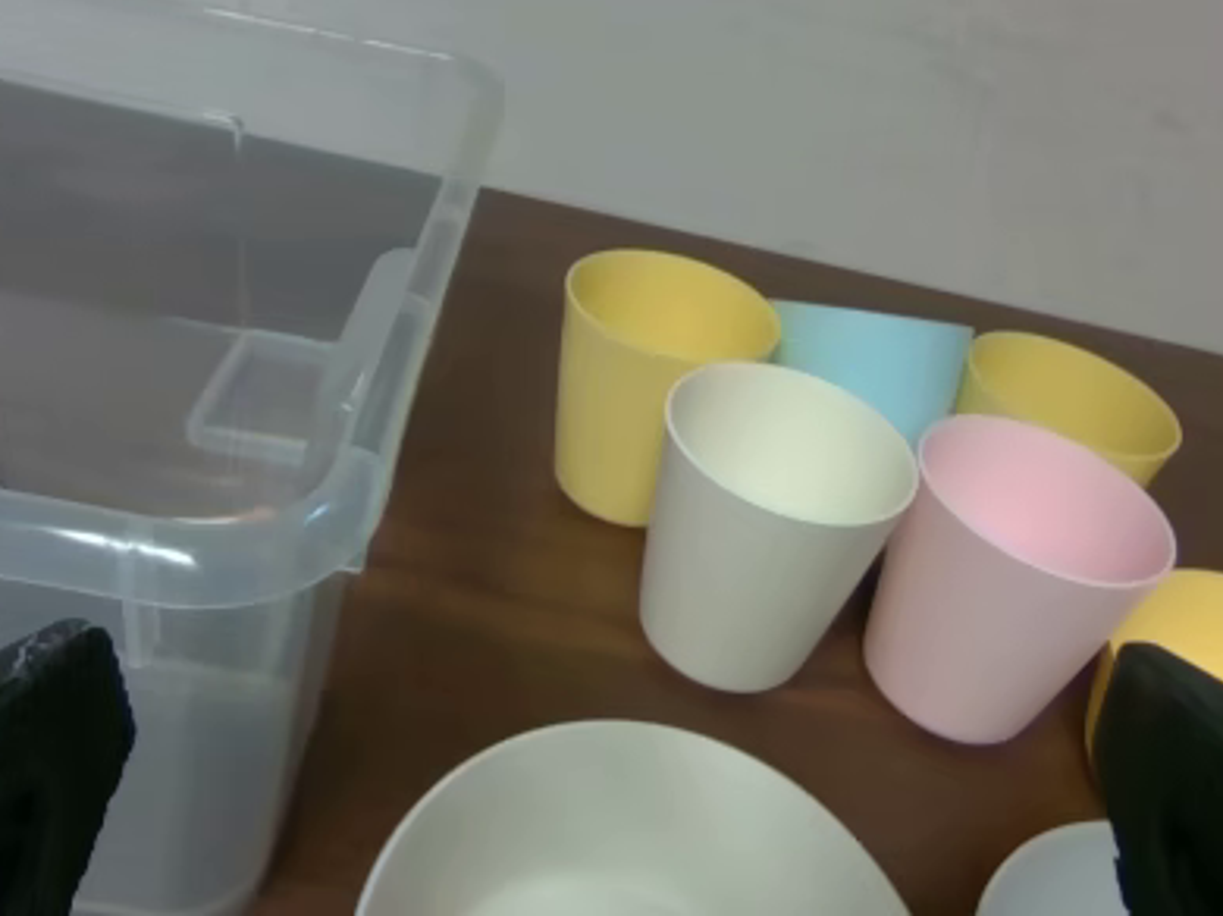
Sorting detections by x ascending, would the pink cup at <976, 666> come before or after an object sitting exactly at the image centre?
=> After.
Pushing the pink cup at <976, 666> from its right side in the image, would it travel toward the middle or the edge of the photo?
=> The middle.
